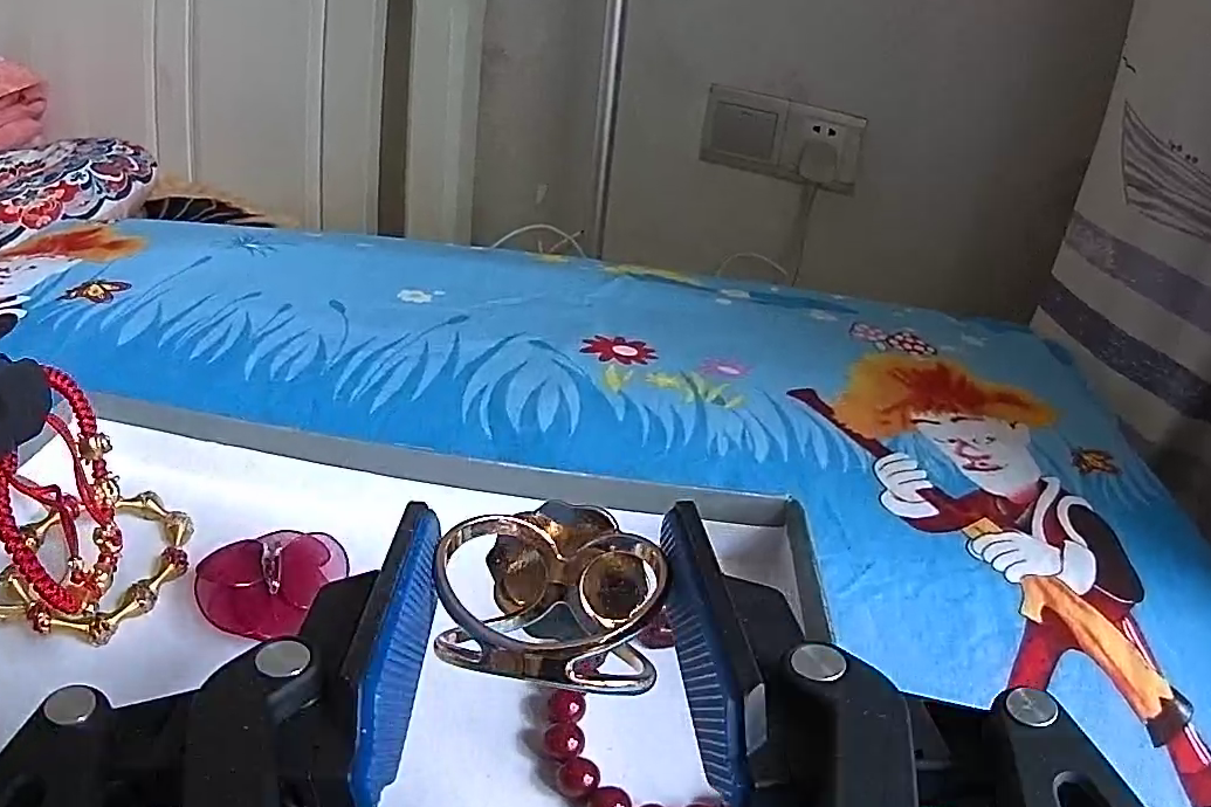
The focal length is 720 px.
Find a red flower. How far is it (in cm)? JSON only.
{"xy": [612, 349], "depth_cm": 39.1}
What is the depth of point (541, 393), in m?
0.346
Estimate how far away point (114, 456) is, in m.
0.249
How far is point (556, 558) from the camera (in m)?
0.120
